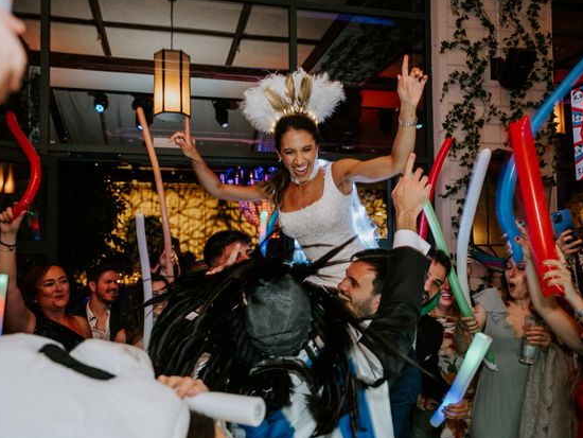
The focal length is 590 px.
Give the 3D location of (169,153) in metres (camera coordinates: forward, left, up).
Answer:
(5.18, 1.09, 0.58)

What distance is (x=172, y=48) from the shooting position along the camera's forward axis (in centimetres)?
667

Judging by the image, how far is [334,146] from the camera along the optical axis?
5702 millimetres

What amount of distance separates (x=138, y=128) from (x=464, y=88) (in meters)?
4.08

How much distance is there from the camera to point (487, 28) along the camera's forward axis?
19.3 feet

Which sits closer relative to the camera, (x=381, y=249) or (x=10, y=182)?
(x=381, y=249)

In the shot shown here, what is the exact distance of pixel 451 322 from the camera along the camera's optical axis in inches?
134

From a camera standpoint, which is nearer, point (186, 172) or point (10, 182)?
point (10, 182)

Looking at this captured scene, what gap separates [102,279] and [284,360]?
259 cm

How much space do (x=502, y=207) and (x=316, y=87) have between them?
4.95 ft

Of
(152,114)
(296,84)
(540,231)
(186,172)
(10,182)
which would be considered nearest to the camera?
(540,231)

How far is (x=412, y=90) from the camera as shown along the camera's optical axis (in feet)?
8.11

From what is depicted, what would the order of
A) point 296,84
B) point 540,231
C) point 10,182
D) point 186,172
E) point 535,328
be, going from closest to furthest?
point 540,231, point 535,328, point 296,84, point 10,182, point 186,172

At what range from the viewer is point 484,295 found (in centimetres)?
321

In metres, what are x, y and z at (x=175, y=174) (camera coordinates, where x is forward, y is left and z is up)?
(11.56, 2.30, 0.88)

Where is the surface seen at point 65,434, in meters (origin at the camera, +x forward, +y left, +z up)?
(0.68, 0.27, -0.25)

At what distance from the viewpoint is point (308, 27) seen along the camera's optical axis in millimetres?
5783

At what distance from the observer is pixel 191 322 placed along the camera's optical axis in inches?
61.4

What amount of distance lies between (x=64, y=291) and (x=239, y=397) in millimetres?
2771

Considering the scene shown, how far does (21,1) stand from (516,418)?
5277 mm

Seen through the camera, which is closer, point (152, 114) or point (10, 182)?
point (10, 182)

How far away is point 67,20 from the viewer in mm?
5909

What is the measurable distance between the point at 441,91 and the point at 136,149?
297 cm
